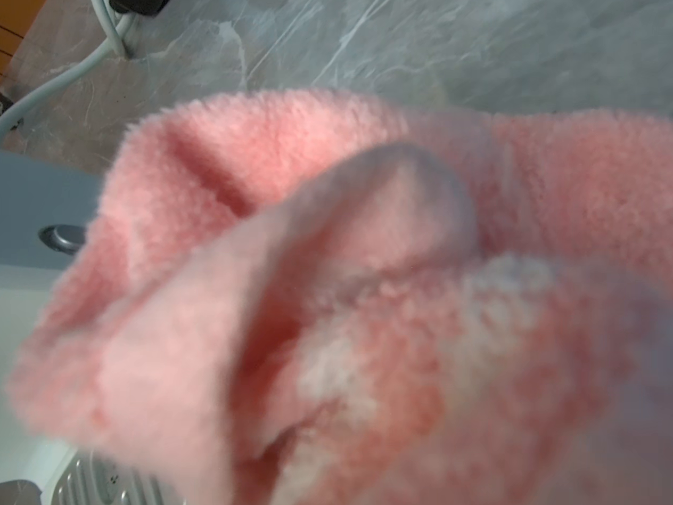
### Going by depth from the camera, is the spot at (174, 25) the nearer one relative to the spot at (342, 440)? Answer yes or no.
No.

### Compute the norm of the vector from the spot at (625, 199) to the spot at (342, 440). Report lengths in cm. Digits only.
6.7

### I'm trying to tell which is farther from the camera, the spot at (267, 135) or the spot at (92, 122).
spot at (92, 122)

